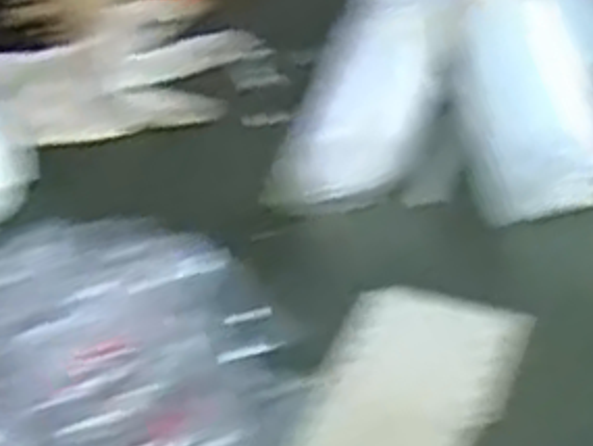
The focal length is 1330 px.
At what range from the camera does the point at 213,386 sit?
2.211 feet

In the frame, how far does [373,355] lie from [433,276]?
0.203 ft

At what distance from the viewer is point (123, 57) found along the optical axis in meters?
0.87

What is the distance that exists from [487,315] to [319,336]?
0.09 metres

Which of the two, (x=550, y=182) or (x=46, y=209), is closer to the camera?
(x=550, y=182)

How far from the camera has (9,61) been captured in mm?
870

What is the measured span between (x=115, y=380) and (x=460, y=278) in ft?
0.67

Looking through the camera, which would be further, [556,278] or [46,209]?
[46,209]

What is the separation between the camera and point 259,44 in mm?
885

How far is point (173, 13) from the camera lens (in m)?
0.89

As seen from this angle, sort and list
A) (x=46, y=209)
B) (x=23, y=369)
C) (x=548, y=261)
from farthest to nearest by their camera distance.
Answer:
(x=46, y=209) → (x=548, y=261) → (x=23, y=369)

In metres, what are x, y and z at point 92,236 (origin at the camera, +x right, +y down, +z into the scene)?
(-0.111, 0.007, 0.746)

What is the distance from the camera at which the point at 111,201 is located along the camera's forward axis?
2.691 ft

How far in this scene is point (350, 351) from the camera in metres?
0.71

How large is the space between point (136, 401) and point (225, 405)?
0.04 meters

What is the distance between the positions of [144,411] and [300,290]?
0.13 meters

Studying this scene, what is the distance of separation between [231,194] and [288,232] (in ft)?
0.19

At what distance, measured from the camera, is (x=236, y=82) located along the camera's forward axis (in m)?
0.85

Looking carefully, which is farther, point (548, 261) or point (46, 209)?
point (46, 209)

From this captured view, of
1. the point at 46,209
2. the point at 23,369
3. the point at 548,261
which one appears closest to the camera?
the point at 23,369

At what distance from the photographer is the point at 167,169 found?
2.728 ft

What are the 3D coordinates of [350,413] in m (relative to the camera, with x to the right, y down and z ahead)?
(0.028, 0.098, 0.688)

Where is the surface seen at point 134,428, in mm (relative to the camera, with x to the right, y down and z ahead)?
(-78, 99, 657)
